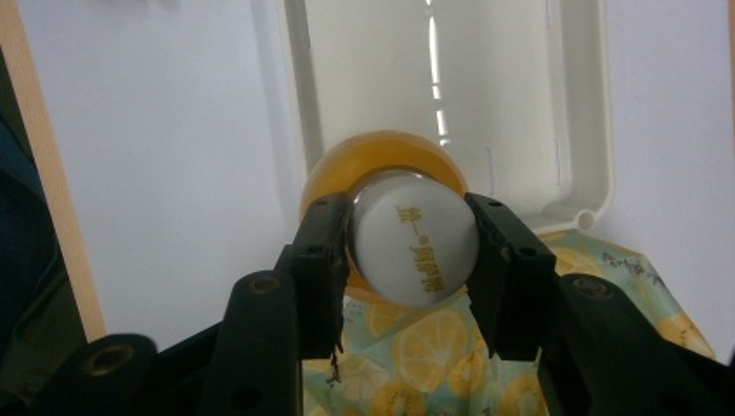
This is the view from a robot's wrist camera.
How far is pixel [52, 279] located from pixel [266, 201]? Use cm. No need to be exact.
21 cm
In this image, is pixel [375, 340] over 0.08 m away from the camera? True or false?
true
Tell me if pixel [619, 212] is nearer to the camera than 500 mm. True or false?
true
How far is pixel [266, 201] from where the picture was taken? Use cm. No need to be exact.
25 cm
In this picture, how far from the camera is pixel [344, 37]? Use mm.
249 mm
